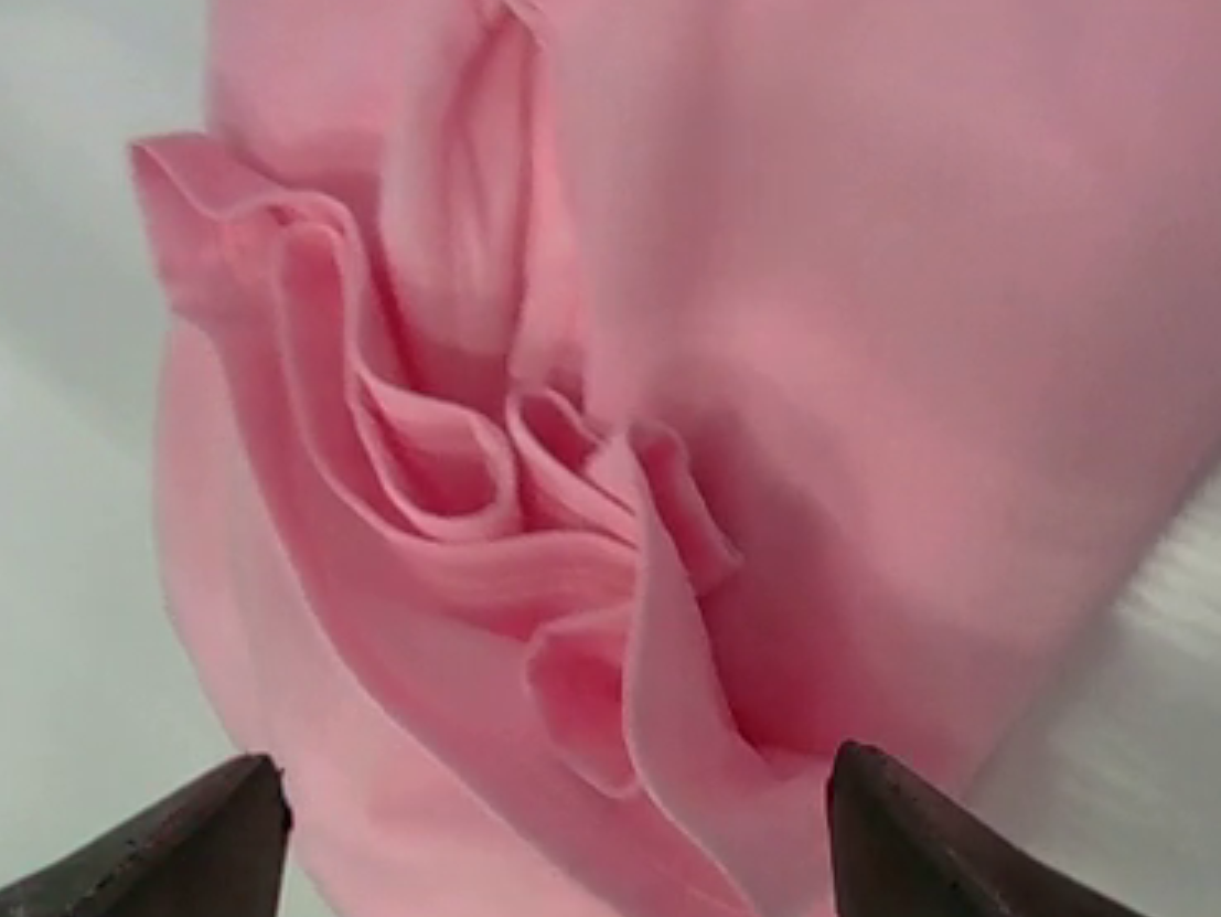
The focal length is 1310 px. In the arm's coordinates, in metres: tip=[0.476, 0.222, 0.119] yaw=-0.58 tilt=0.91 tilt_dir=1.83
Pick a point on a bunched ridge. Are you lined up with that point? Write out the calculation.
Bunched ridge: at (497, 514)
Going straight down, the gripper lands at: (919, 611)
Gap right in the image ≈ -0.065 m
Gap up in the image ≈ 0.010 m
Image right, in the arm's axes = (cos(yaw), sin(yaw)) = (cos(-0.58), sin(-0.58)) = (0.836, -0.548)
Image up, in the arm's axes = (-sin(yaw), cos(yaw)) = (0.548, 0.836)
Move = gap right × image right + gap up × image up = -0.065 × (0.836, -0.548) + 0.010 × (0.548, 0.836) = (-0.049, 0.044) m
Target = tip + move = (0.476, 0.222) + (-0.049, 0.044) = (0.427, 0.266) m
Distance to move = √((-0.049)² + 0.044²) = 0.066 m
Lined up (within 0.02 m)? 0.066 ≥ 0.02, so no
